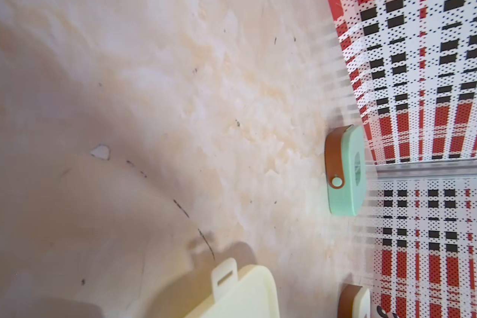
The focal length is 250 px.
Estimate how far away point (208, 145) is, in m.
0.142
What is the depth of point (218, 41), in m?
0.150
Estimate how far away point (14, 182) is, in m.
0.074
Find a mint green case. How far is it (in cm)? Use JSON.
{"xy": [346, 197], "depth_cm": 31.8}
